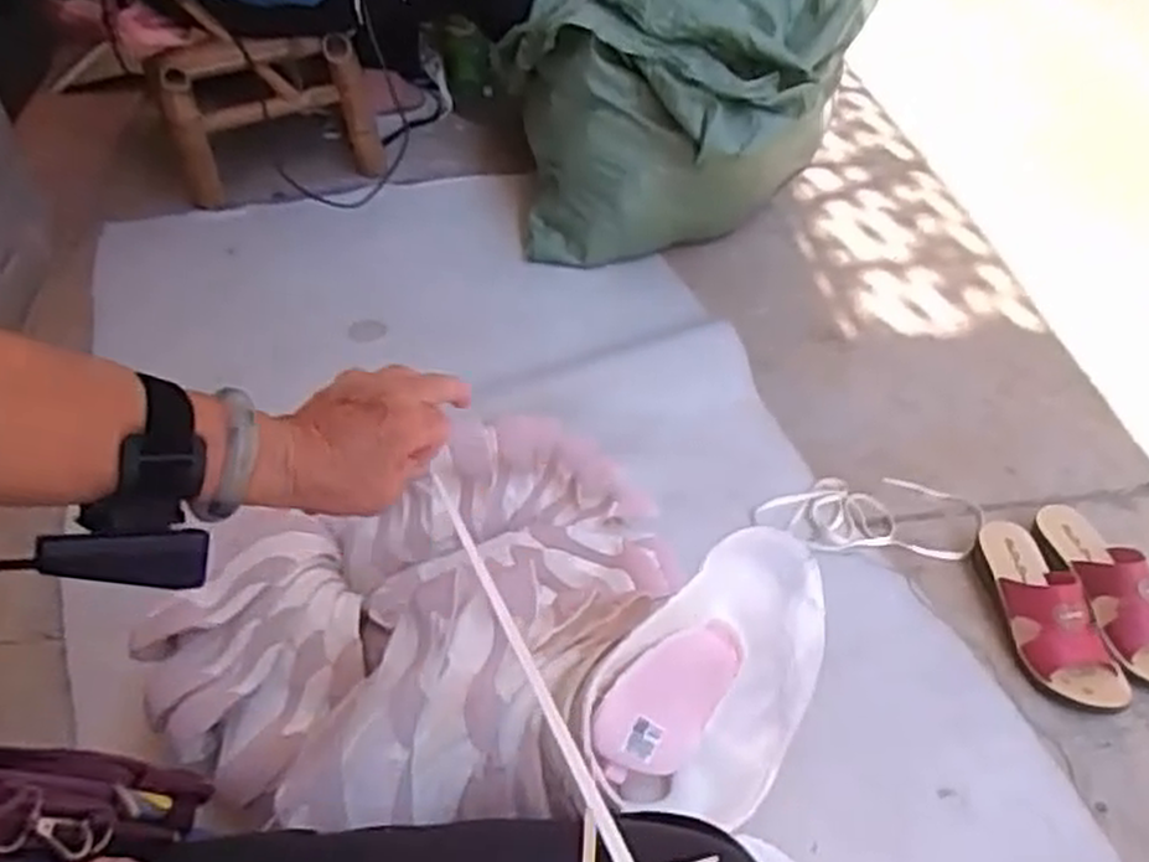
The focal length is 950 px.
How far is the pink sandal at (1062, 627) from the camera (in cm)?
97.1
